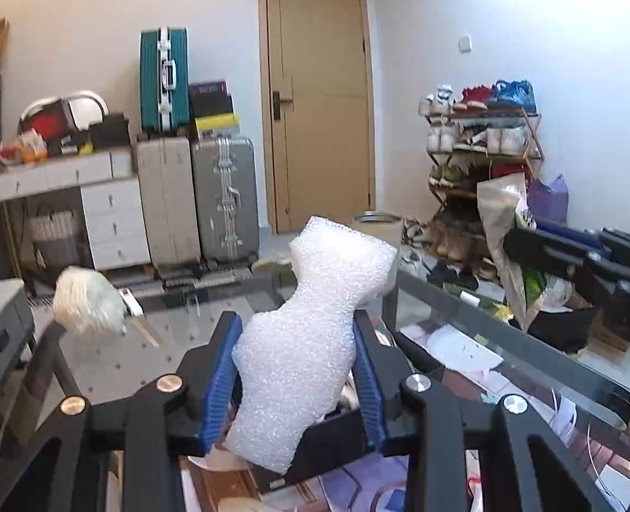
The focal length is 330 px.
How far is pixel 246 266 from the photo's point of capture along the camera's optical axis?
188.2 centimetres

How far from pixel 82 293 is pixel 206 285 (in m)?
0.257

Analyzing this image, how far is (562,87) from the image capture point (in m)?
1.109

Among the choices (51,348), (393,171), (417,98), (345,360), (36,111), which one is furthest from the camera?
(393,171)

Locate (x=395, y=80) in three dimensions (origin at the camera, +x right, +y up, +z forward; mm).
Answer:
(639, 1329, 2251)

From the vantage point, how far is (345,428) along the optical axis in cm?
22.4

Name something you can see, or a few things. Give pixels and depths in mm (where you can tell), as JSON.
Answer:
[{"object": "wall", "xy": [234, 72], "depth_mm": 1964}, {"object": "shoe rack", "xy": [481, 155]}]

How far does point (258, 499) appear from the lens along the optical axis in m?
0.211

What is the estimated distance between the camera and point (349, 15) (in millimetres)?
2146

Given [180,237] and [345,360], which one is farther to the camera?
[180,237]

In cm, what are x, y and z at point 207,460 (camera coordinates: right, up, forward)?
(-9.2, -18.5, 24.5)

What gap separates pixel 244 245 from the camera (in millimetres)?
1864

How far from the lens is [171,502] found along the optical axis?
45 mm

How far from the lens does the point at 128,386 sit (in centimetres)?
33.0

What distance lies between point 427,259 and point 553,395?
1.629 metres

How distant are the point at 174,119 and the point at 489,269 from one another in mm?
1833

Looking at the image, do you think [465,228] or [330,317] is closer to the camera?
[330,317]

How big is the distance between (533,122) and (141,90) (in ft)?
6.533
